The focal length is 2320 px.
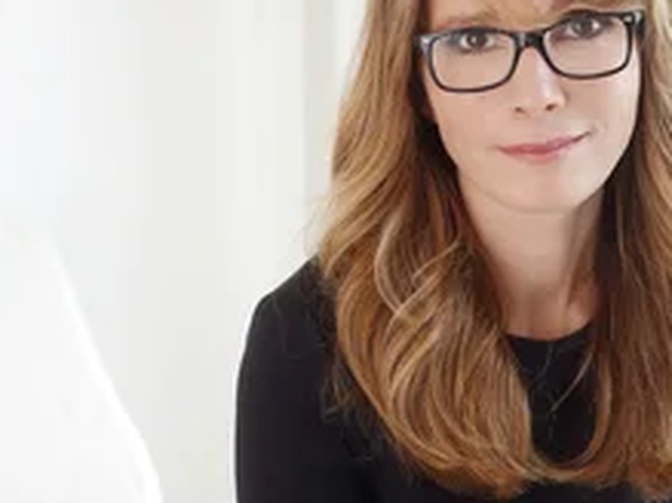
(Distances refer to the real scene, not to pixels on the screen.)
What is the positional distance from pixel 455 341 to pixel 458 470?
0.28 ft

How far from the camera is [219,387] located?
3.36 m

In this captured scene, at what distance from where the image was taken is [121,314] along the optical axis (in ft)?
10.8

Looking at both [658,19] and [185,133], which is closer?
[658,19]

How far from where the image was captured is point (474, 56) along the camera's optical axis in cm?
150

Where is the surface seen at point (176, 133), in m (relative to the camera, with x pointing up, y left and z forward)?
(0.17, 0.22, 3.31)

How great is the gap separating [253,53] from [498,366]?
6.16 feet

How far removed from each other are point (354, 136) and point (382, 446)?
8.9 inches

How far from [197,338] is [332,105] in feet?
1.27

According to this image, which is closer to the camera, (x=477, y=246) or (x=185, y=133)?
(x=477, y=246)

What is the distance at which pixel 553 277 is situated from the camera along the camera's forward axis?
1592mm

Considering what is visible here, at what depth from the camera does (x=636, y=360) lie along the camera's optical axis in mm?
1558

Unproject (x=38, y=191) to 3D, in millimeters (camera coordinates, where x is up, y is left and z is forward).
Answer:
(79, 396, 3156)

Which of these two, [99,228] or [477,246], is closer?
[477,246]

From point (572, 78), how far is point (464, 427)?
238 mm

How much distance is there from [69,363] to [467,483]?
1.15 m

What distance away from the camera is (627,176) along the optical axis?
161cm

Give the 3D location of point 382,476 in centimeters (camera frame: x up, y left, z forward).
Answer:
(-14, -3, 149)

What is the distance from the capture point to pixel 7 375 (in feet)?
8.36

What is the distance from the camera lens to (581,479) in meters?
1.52

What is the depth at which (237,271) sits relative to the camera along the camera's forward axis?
340 cm
